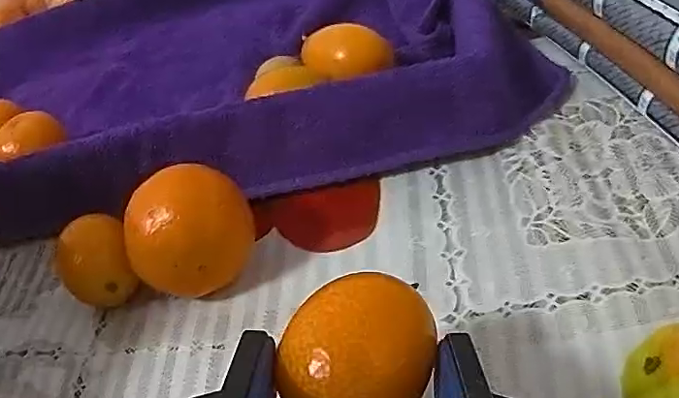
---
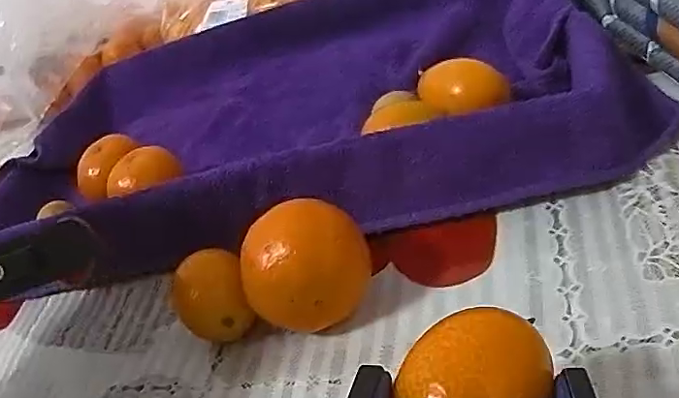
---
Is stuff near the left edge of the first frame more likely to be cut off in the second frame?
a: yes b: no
b

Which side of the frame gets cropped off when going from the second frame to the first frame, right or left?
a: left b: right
a

